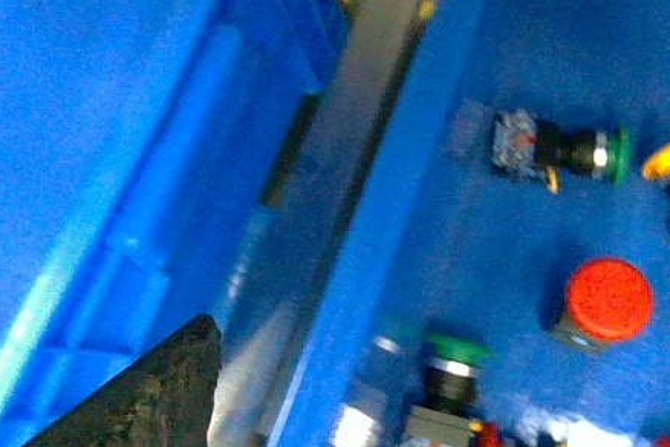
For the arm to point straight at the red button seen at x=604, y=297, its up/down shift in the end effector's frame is 9.7 cm down.
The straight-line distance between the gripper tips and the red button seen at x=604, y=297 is 17.8 cm.
